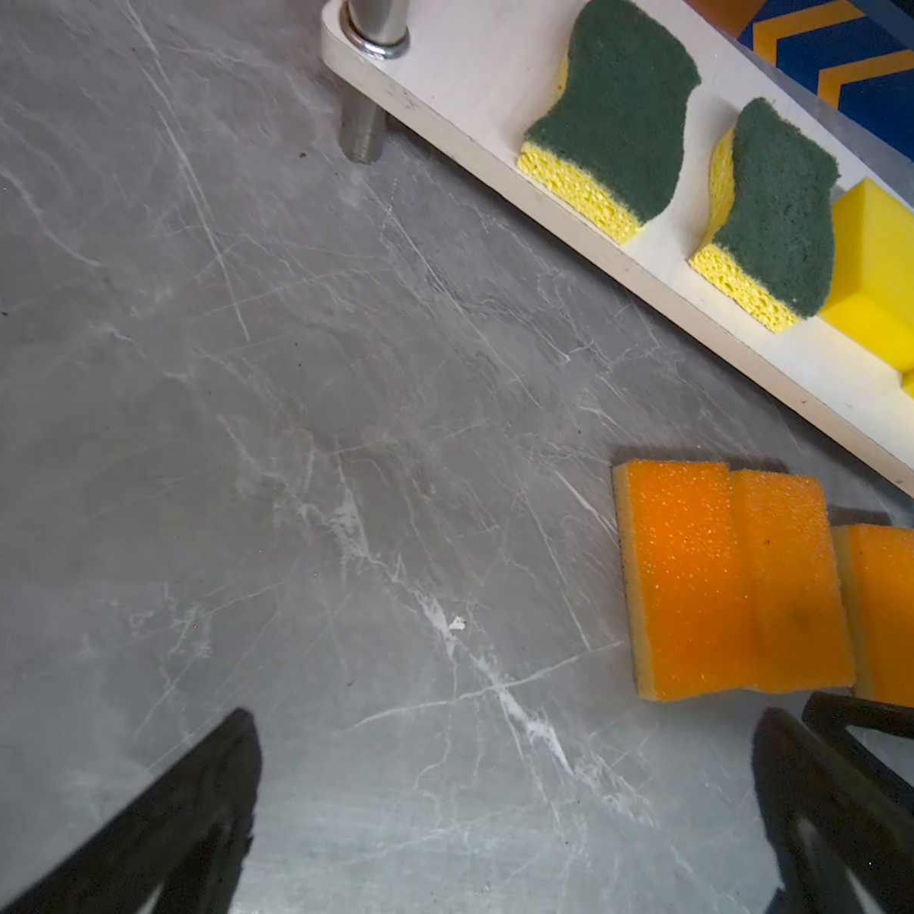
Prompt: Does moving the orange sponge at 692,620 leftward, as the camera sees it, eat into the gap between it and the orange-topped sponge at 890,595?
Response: no

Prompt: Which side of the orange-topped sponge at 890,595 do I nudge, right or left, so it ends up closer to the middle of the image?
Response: right

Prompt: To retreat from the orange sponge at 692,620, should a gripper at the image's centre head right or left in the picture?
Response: left

